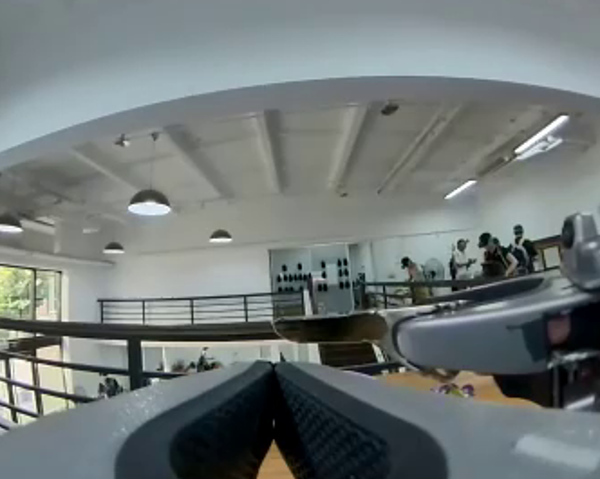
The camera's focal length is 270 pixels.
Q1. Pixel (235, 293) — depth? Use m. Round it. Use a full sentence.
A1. Pixel (235, 293) appears at a camera distance of 6.26 m.

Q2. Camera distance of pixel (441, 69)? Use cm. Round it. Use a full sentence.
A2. The distance between the lens and pixel (441, 69) is 126 cm.

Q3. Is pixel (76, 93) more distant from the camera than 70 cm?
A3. yes

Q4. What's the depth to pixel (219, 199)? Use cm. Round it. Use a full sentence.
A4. The distance between the lens and pixel (219, 199) is 605 cm.

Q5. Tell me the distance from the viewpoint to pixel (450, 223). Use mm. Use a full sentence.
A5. The camera is separated from pixel (450, 223) by 6096 mm.

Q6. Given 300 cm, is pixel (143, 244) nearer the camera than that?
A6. no

